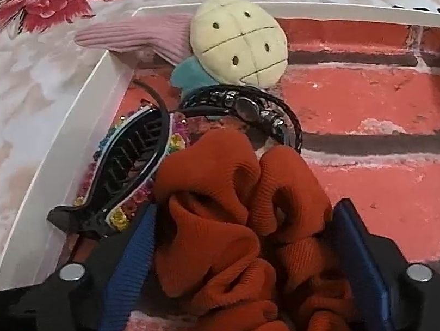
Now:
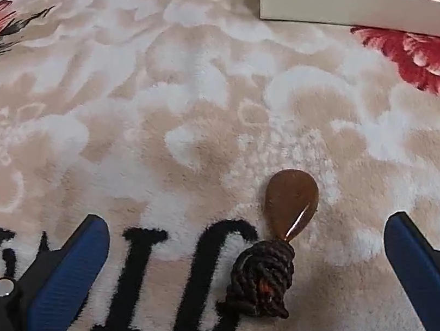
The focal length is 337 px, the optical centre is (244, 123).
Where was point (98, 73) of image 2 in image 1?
out of view
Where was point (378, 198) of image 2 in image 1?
out of view
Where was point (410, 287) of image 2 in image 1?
on the gripper
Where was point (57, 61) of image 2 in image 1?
out of view
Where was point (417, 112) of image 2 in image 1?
out of view
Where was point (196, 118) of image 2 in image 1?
out of view
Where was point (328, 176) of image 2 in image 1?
out of view
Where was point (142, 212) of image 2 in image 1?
out of view
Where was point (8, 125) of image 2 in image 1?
out of view
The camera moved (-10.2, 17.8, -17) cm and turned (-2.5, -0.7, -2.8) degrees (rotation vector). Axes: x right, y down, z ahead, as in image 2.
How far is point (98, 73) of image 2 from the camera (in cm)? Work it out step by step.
In image 1: out of view, so can't triangulate
Estimated depth ≈ 21.1 cm
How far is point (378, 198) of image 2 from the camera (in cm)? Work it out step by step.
In image 1: out of view, so can't triangulate
Estimated depth ≈ 14.8 cm
